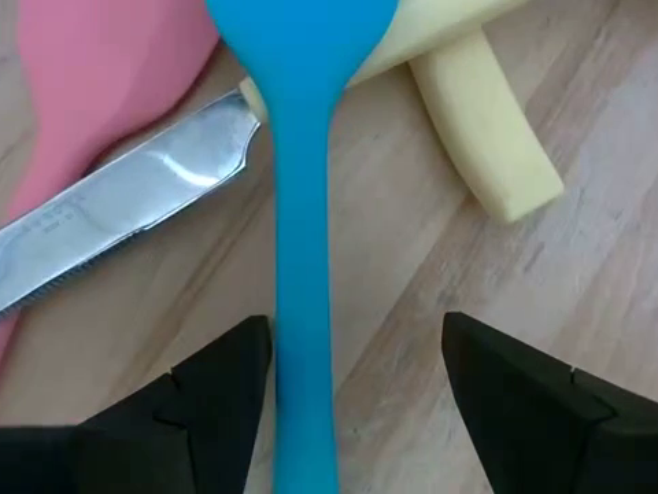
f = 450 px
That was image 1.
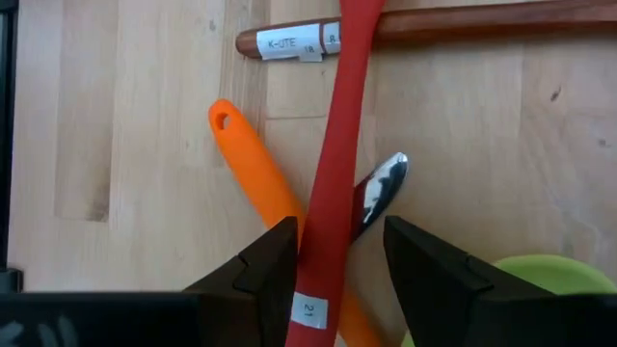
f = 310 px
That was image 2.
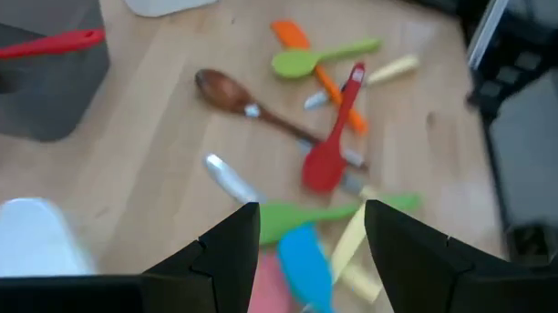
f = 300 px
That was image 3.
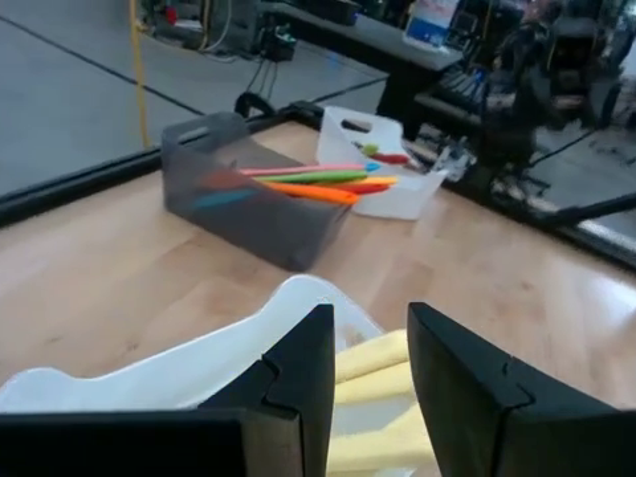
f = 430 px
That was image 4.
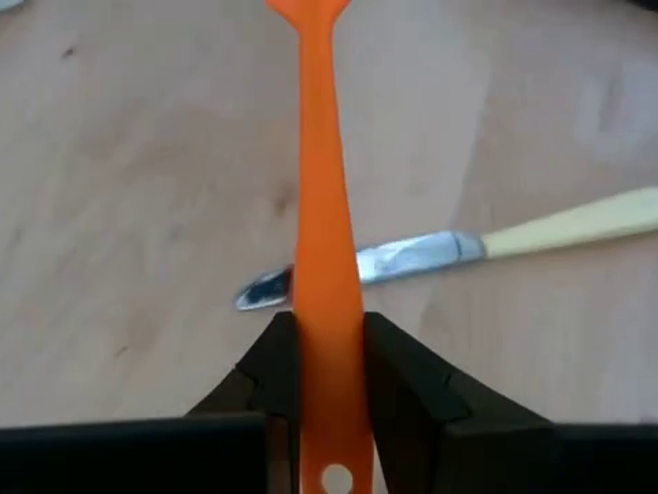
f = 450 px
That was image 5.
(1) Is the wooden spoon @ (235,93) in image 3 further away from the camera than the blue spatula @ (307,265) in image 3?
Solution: Yep
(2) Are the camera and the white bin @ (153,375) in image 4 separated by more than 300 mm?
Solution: Nope
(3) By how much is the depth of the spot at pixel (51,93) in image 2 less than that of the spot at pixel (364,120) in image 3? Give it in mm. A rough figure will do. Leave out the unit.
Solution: 158
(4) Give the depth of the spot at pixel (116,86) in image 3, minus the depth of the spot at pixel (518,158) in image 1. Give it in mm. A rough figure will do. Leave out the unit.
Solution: 230
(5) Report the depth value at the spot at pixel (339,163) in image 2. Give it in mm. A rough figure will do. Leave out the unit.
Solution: 108
